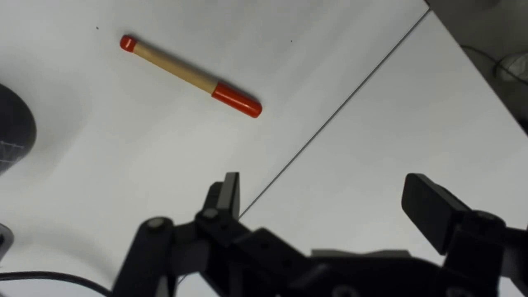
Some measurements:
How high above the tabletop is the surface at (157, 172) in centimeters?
0.0 cm
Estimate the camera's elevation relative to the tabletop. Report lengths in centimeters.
28.5 cm
